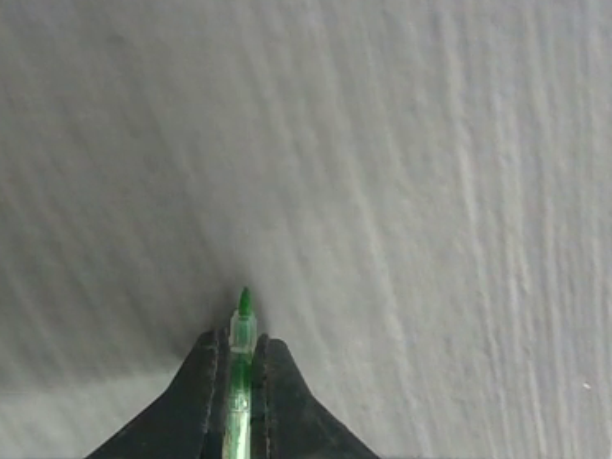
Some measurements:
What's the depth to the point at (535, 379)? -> 0.200 metres.
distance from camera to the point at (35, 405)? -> 0.135 metres.
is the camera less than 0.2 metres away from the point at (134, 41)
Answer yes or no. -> Yes.
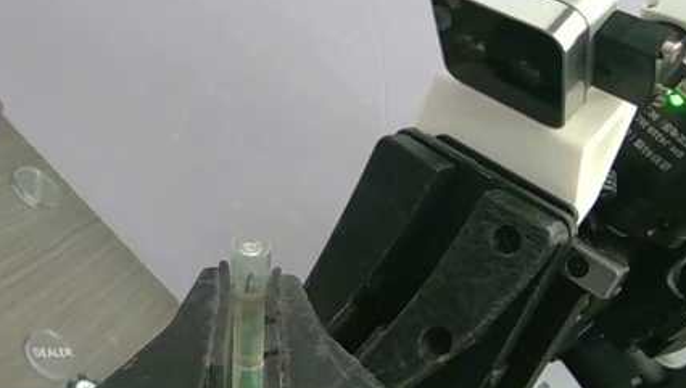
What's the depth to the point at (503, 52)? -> 0.193 metres.
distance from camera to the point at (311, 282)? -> 0.204 metres.
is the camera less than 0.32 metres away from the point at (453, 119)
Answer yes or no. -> Yes.
